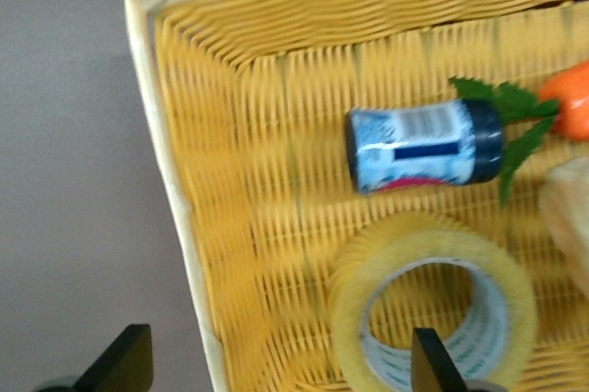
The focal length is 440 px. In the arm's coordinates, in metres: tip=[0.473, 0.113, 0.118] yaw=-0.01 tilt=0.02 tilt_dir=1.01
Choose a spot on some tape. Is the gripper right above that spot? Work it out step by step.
Tape: at (431, 312)
Where the gripper would land: (294, 255)
Gap right in the picture ~ 0.086 m
Gap up in the picture ~ -0.039 m
Picture right, in the arm's axes = (cos(yaw), sin(yaw)) = (cos(-0.01), sin(-0.01)) = (1.000, -0.010)
Picture up, in the arm's axes = (-sin(yaw), cos(yaw)) = (0.010, 1.000)
Move = gap right * picture right + gap up * picture up = 0.086 * (1.000, -0.010) + (-0.039) * (0.010, 1.000) = (0.086, -0.040) m
Goal = tip + move = (0.473, 0.113) + (0.086, -0.040) = (0.559, 0.073) m
Length of the move = sqrt(0.086**2 + (-0.040)**2) = 0.095 m
Lined up (within 0.02 m)? 0.095 >= 0.02, so no
